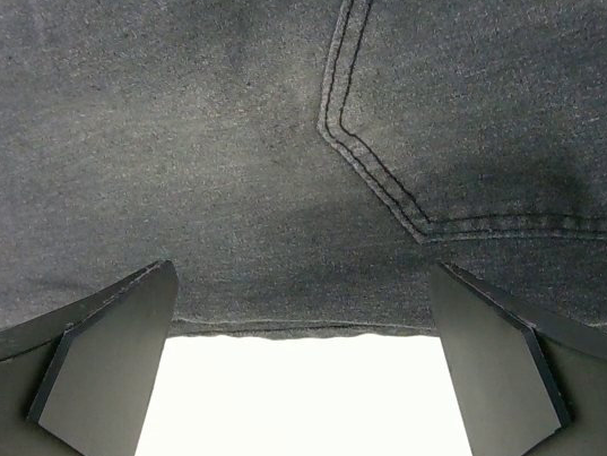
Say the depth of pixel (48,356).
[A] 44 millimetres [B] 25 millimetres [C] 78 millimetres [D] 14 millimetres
C
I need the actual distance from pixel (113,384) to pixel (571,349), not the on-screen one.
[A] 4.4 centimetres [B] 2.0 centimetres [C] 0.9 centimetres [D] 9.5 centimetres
D
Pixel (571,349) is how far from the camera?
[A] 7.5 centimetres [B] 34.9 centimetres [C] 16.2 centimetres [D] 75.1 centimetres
A
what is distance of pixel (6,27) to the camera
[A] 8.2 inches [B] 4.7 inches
A
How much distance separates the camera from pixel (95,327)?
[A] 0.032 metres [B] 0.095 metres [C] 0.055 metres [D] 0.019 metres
B
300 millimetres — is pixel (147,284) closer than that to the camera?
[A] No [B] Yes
B
